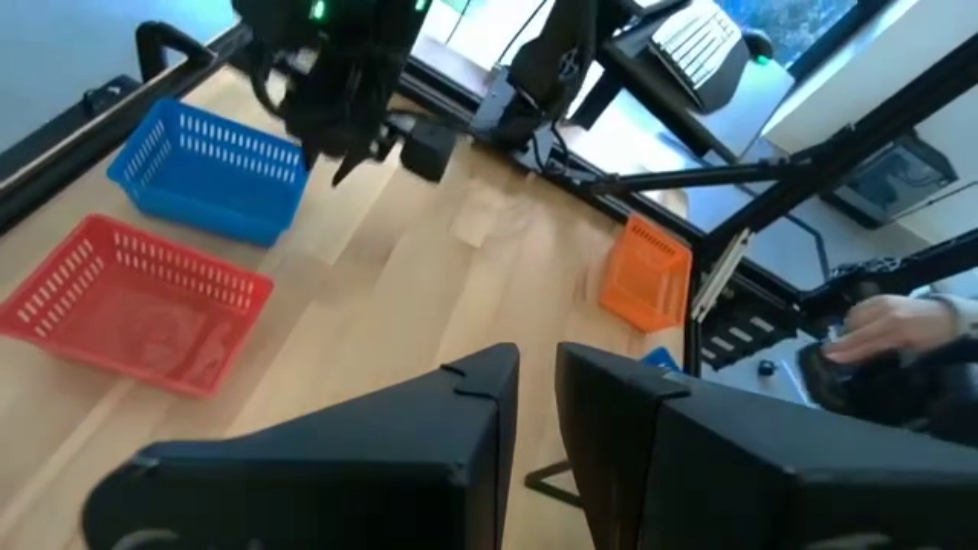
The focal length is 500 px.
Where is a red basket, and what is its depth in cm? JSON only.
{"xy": [130, 304], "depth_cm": 43.5}
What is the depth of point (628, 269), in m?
0.738
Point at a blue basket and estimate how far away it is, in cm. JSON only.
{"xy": [208, 174], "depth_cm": 53.4}
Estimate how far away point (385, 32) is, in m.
0.343
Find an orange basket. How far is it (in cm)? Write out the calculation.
Position in the image: (650, 260)
Opposite edges: (610, 256), (686, 298)
Size in the image = sqrt((686 - 610)^2 + (298 - 256)^2) = 87 px
Real size ≈ 12.6 cm
Depth = focal length * real size / size in the image = 500 * 12.6 / 87 = 72.4 cm
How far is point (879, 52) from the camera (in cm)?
277.0
